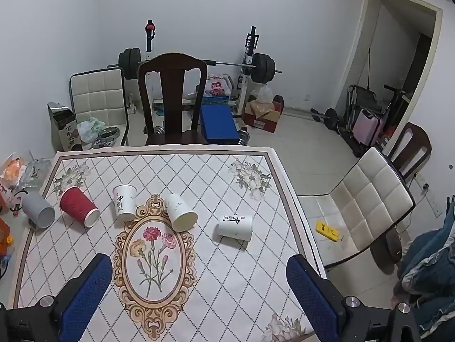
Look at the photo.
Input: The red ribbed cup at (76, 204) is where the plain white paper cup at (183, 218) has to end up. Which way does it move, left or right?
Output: Left.
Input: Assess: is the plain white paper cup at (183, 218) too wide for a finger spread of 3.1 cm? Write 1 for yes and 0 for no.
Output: 1
